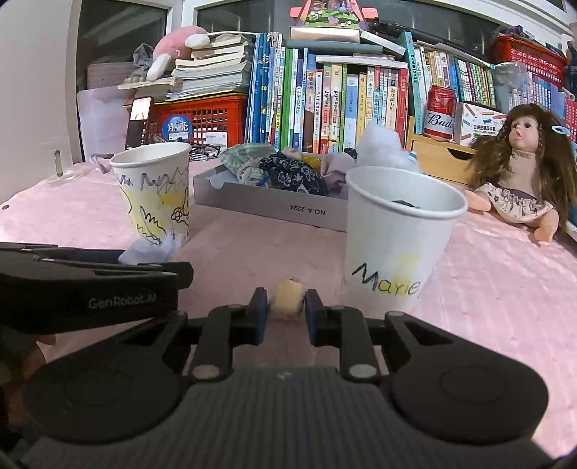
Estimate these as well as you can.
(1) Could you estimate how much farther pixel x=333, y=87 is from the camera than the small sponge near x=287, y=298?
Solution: 40.5 cm
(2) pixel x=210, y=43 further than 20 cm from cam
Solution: yep
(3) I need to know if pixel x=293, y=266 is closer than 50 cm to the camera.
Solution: yep
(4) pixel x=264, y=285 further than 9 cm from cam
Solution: yep
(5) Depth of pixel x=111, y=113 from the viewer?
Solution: 59.9 cm
